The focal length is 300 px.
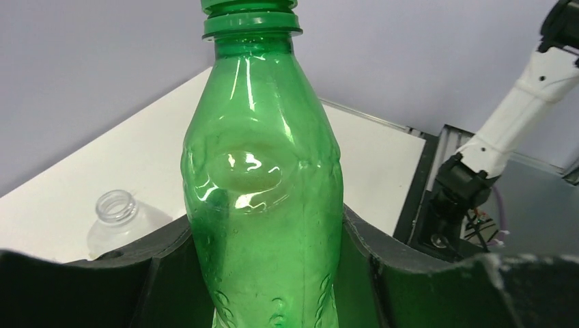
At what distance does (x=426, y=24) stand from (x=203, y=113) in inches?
29.34

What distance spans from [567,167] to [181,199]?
0.891 meters

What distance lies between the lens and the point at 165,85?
844mm

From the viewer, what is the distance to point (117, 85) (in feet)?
2.325

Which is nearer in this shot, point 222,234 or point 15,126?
point 222,234

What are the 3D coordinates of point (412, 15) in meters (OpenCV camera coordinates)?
(0.287, -0.350, 0.672)

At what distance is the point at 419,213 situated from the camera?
1.974 feet

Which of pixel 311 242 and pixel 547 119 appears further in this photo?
pixel 547 119

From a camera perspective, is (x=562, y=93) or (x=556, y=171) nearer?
(x=562, y=93)

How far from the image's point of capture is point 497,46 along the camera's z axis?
0.629m

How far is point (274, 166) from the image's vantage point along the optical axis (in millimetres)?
83

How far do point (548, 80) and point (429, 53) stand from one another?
360mm

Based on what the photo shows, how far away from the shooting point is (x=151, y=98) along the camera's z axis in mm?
815

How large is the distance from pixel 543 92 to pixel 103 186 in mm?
765

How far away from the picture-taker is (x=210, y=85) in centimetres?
8.8

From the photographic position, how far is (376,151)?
0.725 meters

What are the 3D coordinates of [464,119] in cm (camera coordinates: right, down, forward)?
(45.9, -12.6, 76.0)
